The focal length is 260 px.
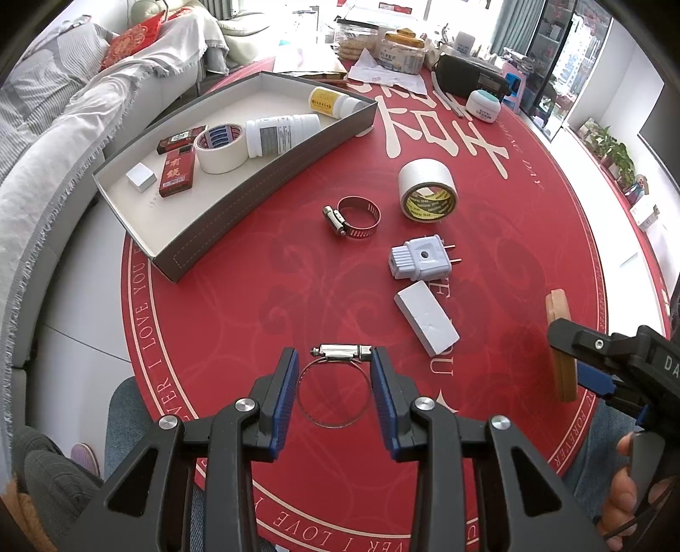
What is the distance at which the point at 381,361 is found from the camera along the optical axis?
0.101 meters

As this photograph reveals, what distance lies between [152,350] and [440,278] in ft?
0.716

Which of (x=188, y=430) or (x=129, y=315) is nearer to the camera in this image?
(x=188, y=430)

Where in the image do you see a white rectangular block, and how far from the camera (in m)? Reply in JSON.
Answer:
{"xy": [426, 323], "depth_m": 0.165}

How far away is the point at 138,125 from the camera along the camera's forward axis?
0.708 m

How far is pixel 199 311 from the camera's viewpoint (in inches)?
6.57

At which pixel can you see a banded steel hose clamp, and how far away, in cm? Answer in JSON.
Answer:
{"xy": [355, 217], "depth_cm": 21.0}

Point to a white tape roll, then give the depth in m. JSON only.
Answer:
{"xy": [221, 149], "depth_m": 0.194}

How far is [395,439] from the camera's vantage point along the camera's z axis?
67mm

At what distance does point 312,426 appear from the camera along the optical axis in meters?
0.142

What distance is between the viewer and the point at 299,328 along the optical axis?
168 mm

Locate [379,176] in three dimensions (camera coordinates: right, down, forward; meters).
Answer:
(0.044, -0.111, 0.236)

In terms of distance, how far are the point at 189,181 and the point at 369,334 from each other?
0.684 ft

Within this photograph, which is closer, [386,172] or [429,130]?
[386,172]

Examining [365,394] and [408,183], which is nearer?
[365,394]

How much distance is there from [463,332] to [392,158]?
0.192 metres

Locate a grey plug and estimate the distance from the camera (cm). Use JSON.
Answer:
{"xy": [421, 263], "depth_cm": 17.6}

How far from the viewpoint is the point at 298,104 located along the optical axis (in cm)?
28.8

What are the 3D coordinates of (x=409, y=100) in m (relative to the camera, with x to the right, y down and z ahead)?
(0.126, -0.313, 0.336)

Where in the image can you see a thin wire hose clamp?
(334, 397)

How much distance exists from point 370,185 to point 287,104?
0.194m

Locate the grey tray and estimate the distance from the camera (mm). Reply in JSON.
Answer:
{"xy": [255, 204], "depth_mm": 201}

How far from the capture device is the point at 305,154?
0.693 feet
